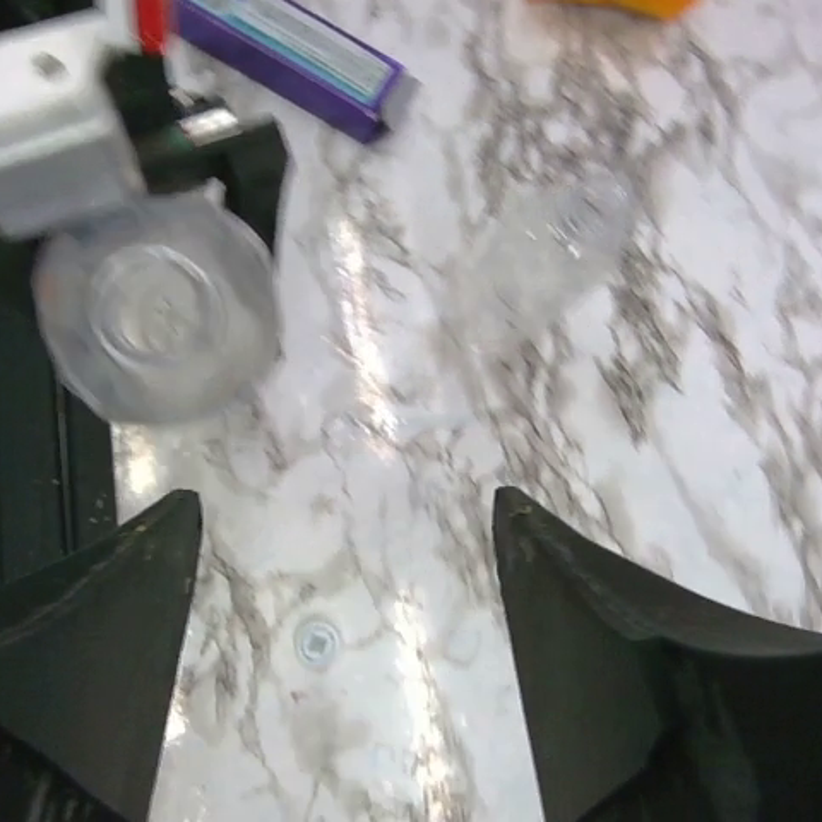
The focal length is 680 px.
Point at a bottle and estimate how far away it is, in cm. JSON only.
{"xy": [153, 291], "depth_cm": 17.5}
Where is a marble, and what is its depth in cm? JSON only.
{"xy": [704, 418], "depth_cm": 50.7}
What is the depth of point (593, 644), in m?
0.080
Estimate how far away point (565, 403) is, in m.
0.499
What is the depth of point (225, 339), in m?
0.179
